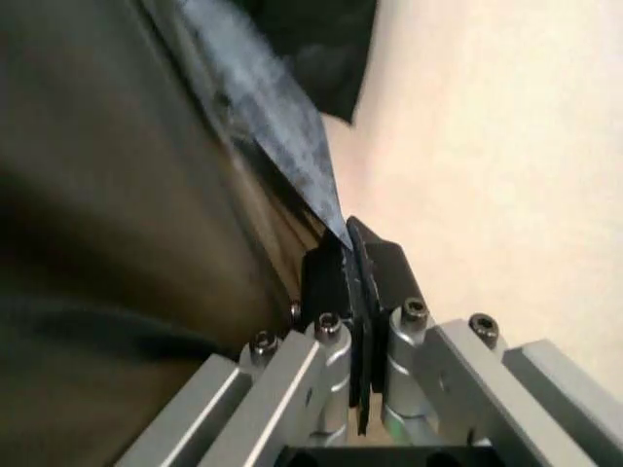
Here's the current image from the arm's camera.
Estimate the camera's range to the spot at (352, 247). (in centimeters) ~12.7 centimetres
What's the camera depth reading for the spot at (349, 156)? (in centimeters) ~31.1 centimetres
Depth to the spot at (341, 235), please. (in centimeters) ~13.1 centimetres
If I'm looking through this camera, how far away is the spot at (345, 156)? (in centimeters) ~31.3 centimetres
